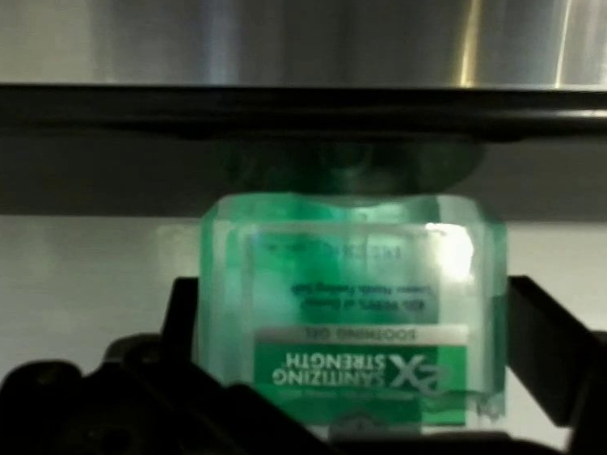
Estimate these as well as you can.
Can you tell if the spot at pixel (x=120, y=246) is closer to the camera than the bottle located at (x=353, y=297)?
no

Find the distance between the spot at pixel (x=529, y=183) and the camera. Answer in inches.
Approximately 6.0 in.

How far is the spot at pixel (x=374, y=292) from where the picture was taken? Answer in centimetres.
Approximately 13.6 cm.

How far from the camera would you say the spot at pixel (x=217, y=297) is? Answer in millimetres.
Close to 135 mm.

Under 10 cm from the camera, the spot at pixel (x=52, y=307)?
no

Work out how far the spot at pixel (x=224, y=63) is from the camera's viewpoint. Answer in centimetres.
That's 11.8 cm.

